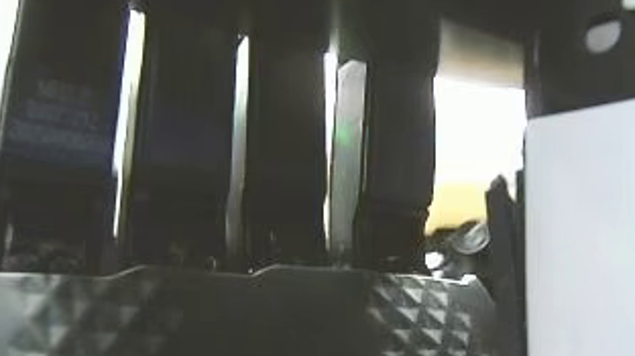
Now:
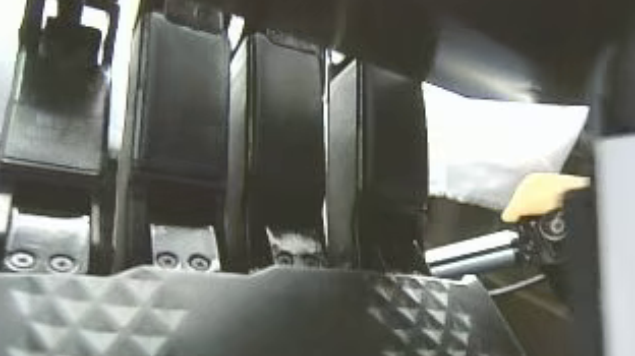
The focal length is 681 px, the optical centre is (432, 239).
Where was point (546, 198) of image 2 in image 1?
[473, 207]
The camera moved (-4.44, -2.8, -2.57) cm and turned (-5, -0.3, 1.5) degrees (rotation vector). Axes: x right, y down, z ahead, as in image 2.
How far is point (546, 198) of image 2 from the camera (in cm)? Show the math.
Match in image 1: (473, 207)
Lens distortion: small
Without the rotation = (473, 207) rotated by (5, 0.3, -1.5) degrees = (475, 146)
Shift in x = 475 - 546 = -71 px
Pixels from centre = 475 - 432 = 43 px
Depth = (focal length × move right - pixels from centre × move ahead) / shift = (681 × (-4.44) - 43 × (-2.57)) / (-71) = (-3023.64 - (-110.51)) / (-71) = -2913.13 / (-71) = 41.0 cm
